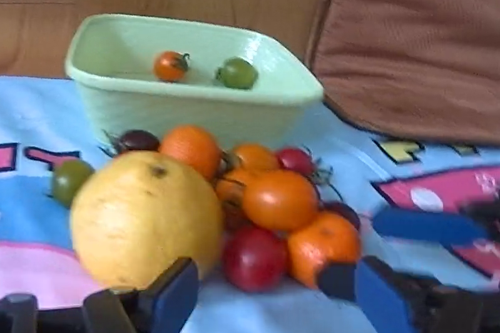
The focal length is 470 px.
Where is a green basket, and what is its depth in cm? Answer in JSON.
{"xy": [114, 49], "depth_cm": 38.3}
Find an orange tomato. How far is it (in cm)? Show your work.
Location: (330, 238)
Endpoints: (289, 269), (354, 227)
Span in the image = √((354 − 289)² + (269 − 227)²) = 77 px
True span ≈ 3.7 cm
Depth = focal length × true span / span in the image = 470 × 3.7 / 77 = 22.6 cm
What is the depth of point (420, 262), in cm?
26.3
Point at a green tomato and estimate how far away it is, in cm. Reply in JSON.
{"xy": [69, 176], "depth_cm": 22.1}
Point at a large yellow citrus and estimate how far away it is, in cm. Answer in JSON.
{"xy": [146, 213], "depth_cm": 17.2}
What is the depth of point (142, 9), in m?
0.411
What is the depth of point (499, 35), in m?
0.578
